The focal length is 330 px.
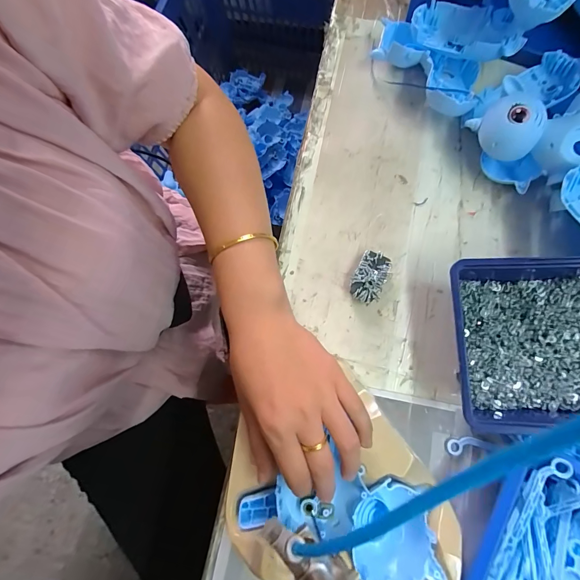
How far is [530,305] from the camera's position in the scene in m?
0.30

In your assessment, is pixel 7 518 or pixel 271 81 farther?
pixel 271 81

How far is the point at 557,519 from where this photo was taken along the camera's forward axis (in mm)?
264

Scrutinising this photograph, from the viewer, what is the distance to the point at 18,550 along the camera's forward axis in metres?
0.96

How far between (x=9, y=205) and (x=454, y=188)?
0.39m

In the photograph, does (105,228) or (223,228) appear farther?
(223,228)

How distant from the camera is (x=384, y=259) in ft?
1.11

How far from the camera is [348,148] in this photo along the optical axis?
1.236 ft

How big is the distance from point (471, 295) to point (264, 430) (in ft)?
0.74

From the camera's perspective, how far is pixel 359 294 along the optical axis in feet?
1.09

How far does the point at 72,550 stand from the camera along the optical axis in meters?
0.97

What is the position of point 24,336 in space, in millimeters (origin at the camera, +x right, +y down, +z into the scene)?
(-133, 22, 179)

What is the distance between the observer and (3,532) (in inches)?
37.78

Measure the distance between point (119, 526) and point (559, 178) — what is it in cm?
65.8

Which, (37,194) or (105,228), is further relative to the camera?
(105,228)

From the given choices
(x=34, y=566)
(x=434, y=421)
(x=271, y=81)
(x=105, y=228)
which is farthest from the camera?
(x=271, y=81)

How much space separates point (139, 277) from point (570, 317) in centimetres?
36.6

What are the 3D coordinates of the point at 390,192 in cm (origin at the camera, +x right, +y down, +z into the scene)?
(11.8, -11.4, 36.8)

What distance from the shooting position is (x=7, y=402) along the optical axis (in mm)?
189

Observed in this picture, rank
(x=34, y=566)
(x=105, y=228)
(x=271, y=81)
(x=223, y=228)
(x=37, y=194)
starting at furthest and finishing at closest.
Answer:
(x=271, y=81), (x=34, y=566), (x=223, y=228), (x=105, y=228), (x=37, y=194)

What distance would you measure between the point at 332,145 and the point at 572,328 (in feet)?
1.00

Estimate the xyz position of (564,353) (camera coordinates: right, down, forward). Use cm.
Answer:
(24.6, 5.6, 28.7)

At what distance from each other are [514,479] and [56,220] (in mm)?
367
